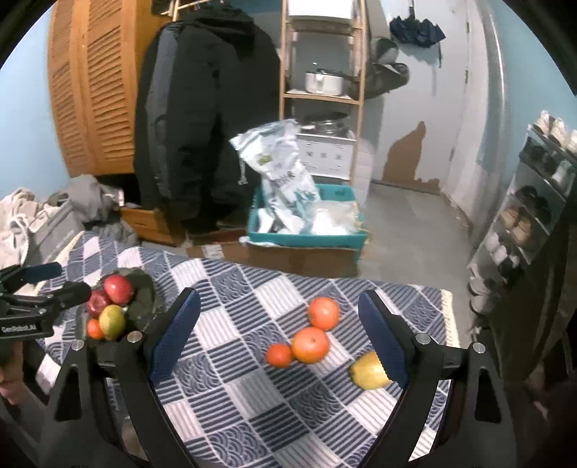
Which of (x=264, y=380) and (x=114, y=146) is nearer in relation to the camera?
(x=264, y=380)

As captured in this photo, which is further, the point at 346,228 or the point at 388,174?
the point at 388,174

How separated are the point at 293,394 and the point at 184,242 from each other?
962mm

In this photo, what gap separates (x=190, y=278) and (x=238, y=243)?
1.388 feet

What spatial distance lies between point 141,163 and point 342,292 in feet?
2.53

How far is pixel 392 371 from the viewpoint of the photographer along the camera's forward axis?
0.07 metres

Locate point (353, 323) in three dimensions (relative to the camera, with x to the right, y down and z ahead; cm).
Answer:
(14.9, 18.1, 40.0)

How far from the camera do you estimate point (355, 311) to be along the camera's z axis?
416mm

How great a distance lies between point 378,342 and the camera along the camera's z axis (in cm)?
8.2

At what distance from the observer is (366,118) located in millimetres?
947

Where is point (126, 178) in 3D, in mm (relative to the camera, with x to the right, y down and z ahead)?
(-828, -296, 974)

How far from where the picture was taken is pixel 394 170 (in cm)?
154.6

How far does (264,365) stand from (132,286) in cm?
34.9

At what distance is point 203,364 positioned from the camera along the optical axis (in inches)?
12.90

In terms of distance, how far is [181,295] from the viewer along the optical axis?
0.332 ft

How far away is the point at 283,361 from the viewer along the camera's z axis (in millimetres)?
321

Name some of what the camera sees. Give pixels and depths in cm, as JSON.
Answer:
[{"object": "wooden shelf", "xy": [321, 97], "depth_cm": 68.2}, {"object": "teal bin", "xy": [307, 239], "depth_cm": 62.1}, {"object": "yellow-green mango", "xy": [368, 371], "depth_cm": 28.2}, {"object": "small orange fruit", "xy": [278, 355], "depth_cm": 32.6}, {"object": "counter stand hanging dark coats", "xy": [202, 119], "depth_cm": 57.2}]

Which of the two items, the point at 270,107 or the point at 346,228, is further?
the point at 270,107
